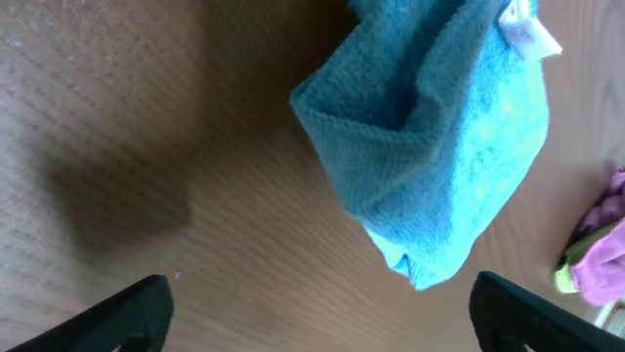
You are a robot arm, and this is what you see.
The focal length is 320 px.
Exercise: find the lateral displacement from the fingertips to the blue cloth at <422, 110>.
[1] left by 4 cm [2] right by 4 cm
[2]
After a 1 cm push forward along its pointing axis, is the end effector still shy of the blue cloth at <422, 110>?
[1] Yes [2] No
[1]
